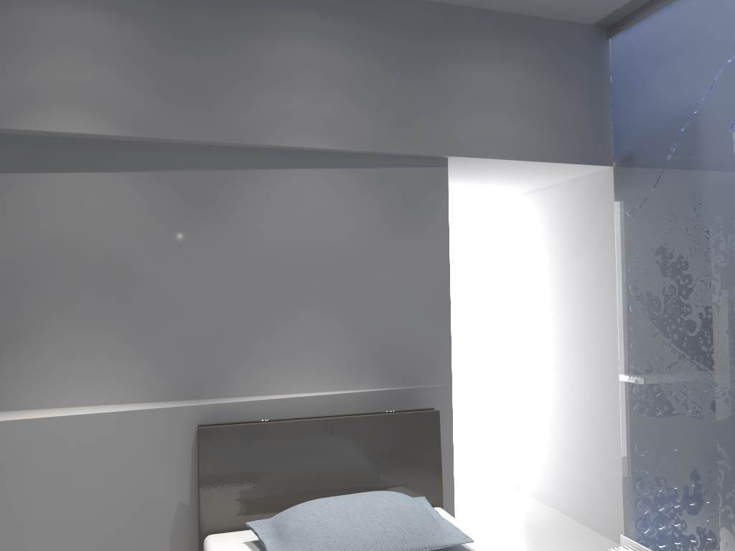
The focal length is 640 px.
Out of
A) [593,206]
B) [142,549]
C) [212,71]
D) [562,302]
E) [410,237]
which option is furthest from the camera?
[562,302]

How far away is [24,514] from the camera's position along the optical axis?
2.33 meters

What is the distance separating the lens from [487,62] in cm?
316

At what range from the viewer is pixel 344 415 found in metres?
2.74

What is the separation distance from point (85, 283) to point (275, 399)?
92 centimetres

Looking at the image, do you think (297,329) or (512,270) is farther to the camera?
(512,270)

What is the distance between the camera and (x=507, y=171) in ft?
11.4

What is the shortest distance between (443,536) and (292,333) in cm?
108

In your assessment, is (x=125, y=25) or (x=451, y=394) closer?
(x=125, y=25)

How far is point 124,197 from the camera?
2.66 meters

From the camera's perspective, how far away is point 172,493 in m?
2.53

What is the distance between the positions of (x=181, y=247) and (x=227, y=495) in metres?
1.04

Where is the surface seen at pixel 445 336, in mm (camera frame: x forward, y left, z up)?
(3065, -375, -296)

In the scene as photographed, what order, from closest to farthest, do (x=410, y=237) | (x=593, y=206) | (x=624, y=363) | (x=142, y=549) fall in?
1. (x=142, y=549)
2. (x=410, y=237)
3. (x=624, y=363)
4. (x=593, y=206)

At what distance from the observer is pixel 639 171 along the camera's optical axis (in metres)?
3.17

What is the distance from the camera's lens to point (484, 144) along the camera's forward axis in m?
3.14

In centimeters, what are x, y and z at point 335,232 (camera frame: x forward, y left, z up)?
(292, 15, 20)

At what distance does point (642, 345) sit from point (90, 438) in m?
2.54

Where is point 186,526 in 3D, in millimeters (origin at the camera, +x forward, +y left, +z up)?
(2551, 726, -1005)

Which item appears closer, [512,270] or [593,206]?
[593,206]

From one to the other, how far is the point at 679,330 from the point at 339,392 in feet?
5.20

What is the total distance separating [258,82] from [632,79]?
6.14 ft

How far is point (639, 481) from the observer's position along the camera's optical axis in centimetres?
318
